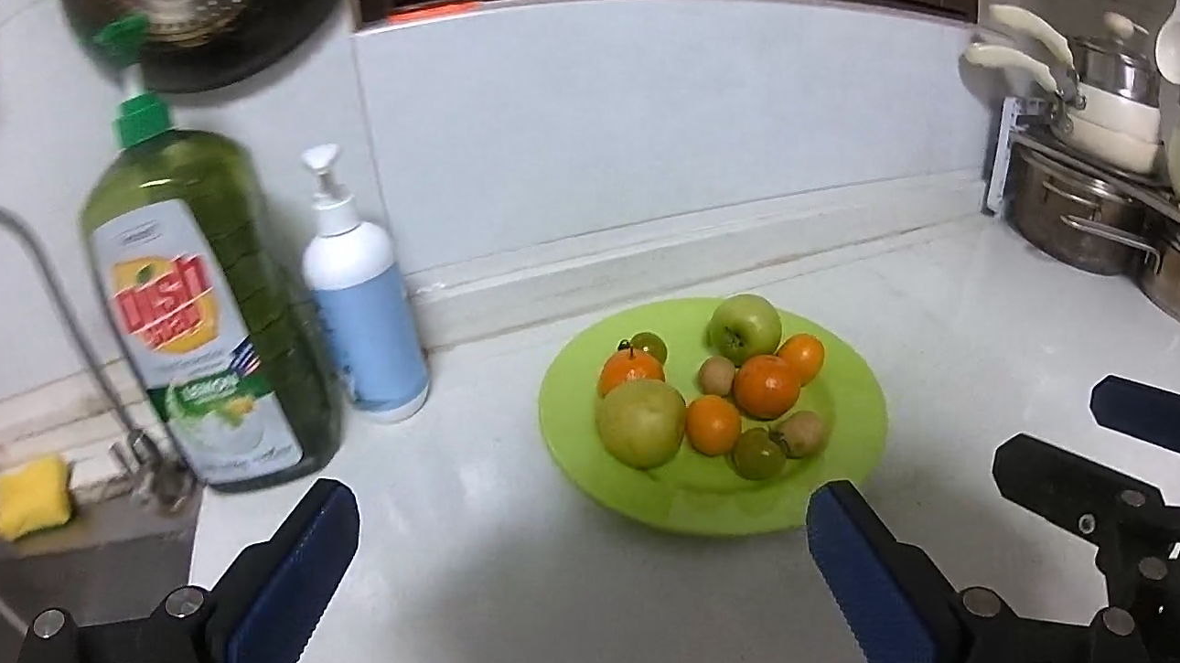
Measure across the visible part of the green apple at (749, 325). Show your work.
Physical size ≈ 5.1 cm
Opposite edges: (708, 341), (778, 315)
Size in pixels = √((778 - 708)² + (341 - 315)²) = 75 px
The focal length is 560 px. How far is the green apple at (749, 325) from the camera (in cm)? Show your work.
Depth = focal length × physical size / size in pixels = 560 × 5.1 / 75 = 38.1 cm
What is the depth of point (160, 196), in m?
0.21
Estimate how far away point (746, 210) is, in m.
0.50
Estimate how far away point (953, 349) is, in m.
0.39
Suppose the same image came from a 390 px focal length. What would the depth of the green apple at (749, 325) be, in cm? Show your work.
Depth = focal length × physical size / size in pixels = 390 × 5.1 / 75 = 26.5 cm
